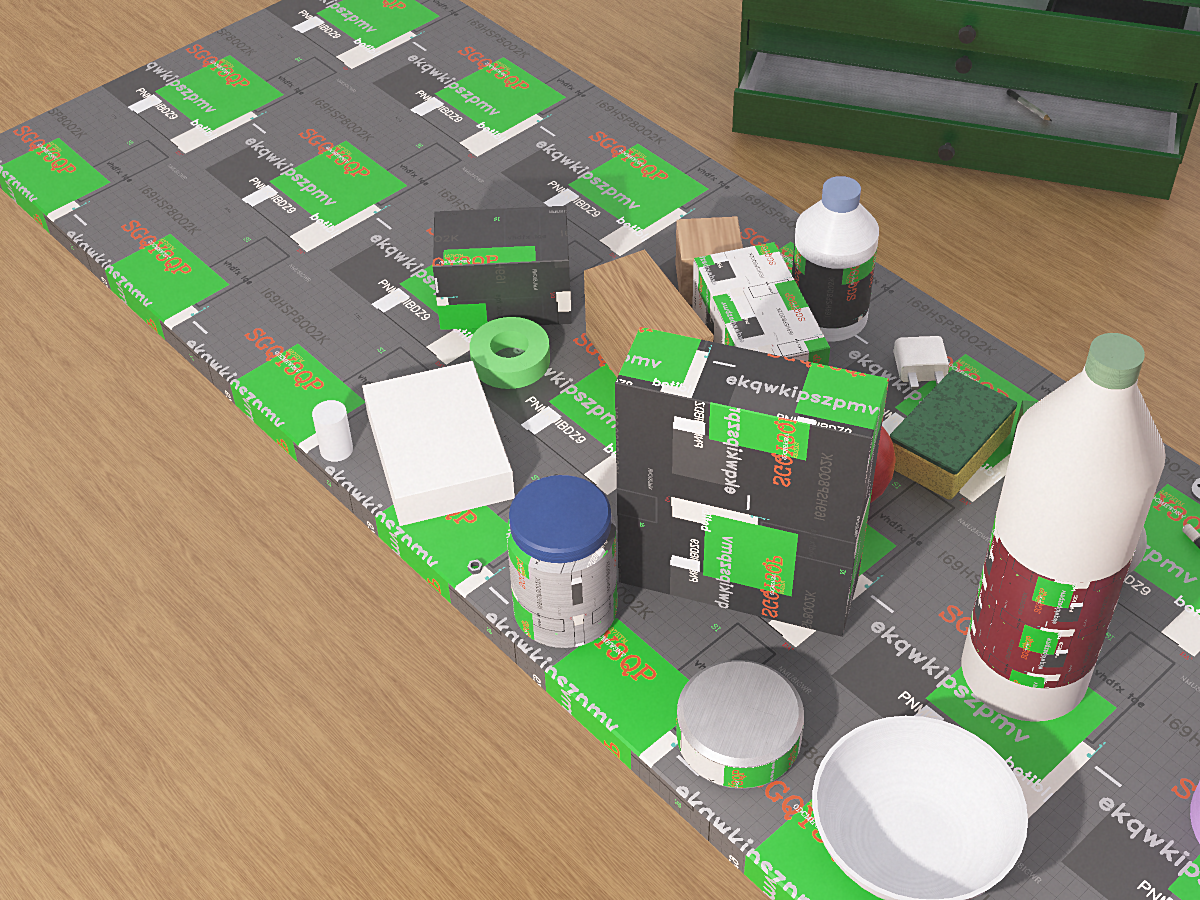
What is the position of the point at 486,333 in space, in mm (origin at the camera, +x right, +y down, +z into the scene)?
(-94, -97, 1385)

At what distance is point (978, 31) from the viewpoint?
265.5cm

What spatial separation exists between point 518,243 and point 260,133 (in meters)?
0.371

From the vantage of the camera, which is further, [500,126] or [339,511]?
[339,511]

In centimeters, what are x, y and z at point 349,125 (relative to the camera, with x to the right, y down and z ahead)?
(-24.3, -31.5, 161.4)

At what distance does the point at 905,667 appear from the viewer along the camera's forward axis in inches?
46.23

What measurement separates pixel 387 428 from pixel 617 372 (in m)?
0.200

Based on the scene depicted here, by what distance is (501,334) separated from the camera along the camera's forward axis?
1388mm

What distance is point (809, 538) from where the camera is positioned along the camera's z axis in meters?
1.125

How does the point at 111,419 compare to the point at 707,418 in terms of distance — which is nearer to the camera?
the point at 707,418

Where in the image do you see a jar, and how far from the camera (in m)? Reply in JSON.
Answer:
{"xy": [562, 561], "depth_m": 1.116}

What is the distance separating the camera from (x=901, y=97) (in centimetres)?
293.2

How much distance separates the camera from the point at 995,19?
8.634 ft

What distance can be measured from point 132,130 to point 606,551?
76.6 centimetres

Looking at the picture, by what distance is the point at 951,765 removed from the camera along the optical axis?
3.592 feet

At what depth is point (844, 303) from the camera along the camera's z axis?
136.7 cm

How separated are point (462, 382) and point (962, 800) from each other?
0.507m

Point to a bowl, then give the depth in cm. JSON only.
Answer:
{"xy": [919, 810], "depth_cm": 109.3}

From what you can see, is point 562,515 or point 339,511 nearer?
point 562,515
